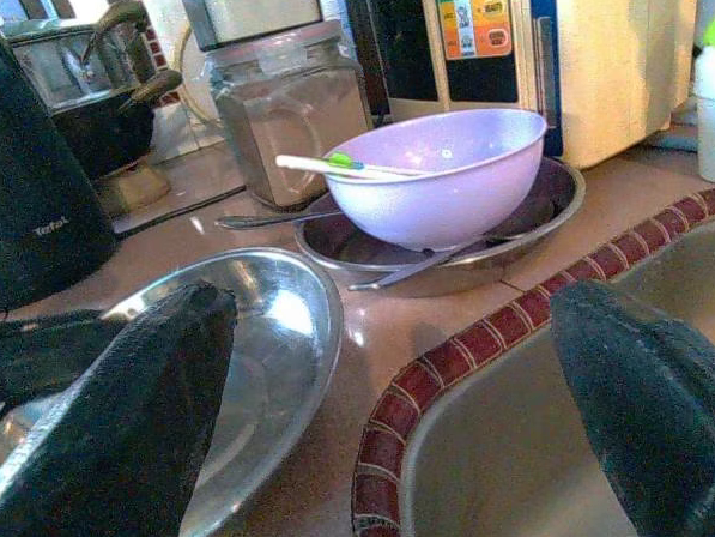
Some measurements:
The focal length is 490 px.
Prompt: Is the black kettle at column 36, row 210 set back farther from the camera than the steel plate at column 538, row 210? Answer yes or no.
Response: Yes

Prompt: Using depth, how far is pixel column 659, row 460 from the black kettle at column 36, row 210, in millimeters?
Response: About 448 mm

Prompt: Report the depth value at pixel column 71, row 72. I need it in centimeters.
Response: About 49.0 cm

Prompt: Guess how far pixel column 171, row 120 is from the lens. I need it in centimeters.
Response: About 77.9 cm

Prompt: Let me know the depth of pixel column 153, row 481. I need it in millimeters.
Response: About 66 mm

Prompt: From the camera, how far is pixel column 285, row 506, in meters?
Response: About 0.176 m

